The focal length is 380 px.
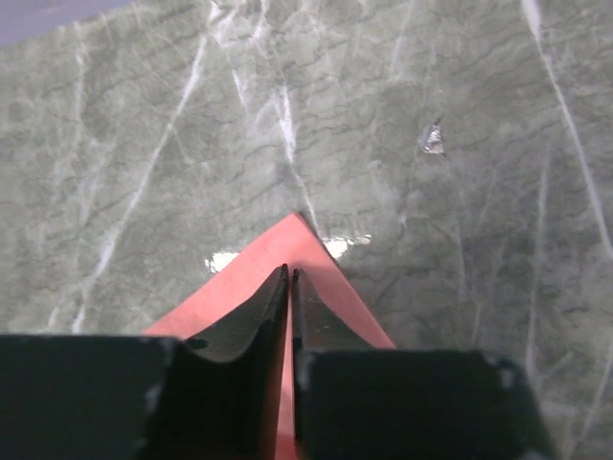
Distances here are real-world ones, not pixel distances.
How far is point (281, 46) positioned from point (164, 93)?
5.9cm

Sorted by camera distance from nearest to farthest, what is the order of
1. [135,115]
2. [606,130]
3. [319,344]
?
[319,344] < [606,130] < [135,115]

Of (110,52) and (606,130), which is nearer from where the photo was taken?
(606,130)

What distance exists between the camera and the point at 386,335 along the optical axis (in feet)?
0.486

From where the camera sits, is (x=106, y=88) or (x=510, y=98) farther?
(x=106, y=88)

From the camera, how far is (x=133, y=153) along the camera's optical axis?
0.584ft

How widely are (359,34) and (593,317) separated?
0.451 ft

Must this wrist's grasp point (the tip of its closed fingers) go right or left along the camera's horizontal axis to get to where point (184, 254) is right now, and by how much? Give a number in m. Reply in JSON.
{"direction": "left", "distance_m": 0.049}

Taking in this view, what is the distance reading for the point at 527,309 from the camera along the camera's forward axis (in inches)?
5.35

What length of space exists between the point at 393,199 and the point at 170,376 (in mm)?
127

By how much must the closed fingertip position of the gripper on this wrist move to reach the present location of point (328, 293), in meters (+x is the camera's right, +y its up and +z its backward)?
(0.015, -0.007, -0.004)

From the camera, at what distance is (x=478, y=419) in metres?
0.030

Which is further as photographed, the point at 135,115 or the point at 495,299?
the point at 135,115

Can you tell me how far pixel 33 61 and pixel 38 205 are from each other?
0.075 metres

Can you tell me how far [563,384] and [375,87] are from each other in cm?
13.1

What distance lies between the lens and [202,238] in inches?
6.66

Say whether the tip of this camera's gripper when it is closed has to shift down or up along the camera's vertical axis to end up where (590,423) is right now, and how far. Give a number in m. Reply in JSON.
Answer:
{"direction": "down", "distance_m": 0.050}

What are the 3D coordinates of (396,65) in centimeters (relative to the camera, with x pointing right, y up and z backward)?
(3.6, 6.6, -14.7)

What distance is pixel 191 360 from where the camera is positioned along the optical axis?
3.6 centimetres

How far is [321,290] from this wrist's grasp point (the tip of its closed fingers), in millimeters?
15

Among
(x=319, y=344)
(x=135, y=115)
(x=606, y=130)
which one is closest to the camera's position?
(x=319, y=344)

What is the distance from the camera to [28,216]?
19.5cm

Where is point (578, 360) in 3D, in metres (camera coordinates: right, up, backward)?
(0.097, -0.046, -0.132)

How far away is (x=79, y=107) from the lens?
0.611 feet

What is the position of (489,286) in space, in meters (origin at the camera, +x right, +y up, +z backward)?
(0.069, -0.020, -0.139)

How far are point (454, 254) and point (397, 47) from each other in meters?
0.084

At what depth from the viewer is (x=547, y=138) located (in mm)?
134
